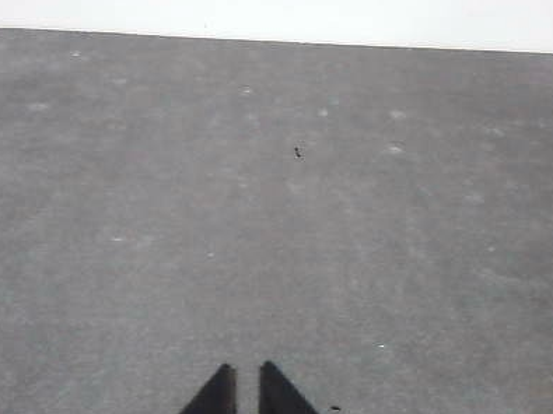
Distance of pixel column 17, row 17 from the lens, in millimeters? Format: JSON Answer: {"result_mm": 677}
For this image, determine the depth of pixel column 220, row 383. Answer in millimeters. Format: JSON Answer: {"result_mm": 112}
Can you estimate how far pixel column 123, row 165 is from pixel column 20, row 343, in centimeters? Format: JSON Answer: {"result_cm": 18.1}
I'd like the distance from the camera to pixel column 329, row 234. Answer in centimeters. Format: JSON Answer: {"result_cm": 38.7}
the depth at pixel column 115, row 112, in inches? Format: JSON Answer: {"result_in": 20.6}
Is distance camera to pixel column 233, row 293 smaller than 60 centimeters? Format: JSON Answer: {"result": true}
